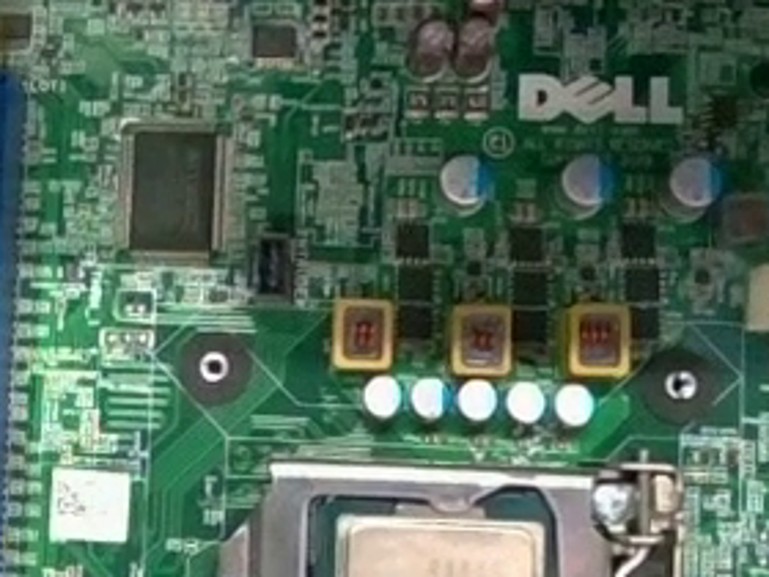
Is the white label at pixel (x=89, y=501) narrow enough for a parallel gripper with a 1in stroke? Write 1 for yes and 0 for no. -> 1
For the white label to end up horizontally centred in the image, which way sideways does it need to move? -> right
